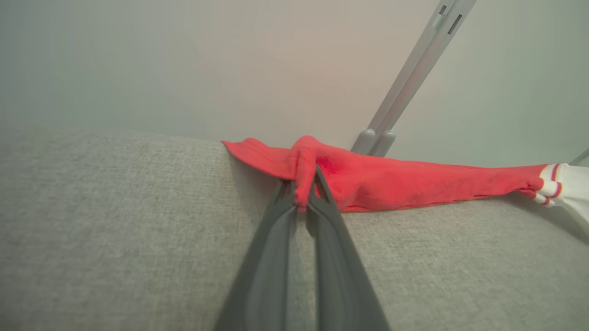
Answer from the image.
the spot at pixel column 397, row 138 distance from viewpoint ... 562 millimeters
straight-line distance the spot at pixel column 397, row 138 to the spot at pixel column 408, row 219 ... 475 millimeters
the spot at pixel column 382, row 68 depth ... 424 millimeters
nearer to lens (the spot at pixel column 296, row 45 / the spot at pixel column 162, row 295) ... The spot at pixel column 162, row 295
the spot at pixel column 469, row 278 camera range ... 111 millimeters
